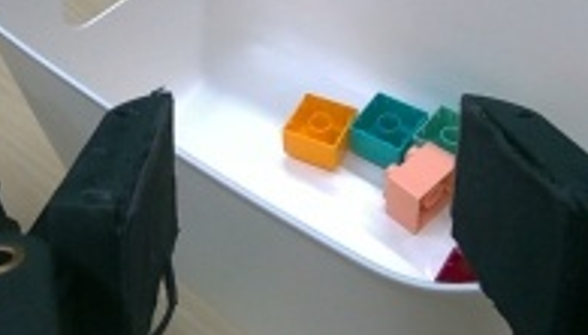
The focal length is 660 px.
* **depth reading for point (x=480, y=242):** 9.3 cm
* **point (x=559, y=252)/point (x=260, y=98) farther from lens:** point (x=260, y=98)
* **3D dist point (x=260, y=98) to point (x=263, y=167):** 5.4 cm
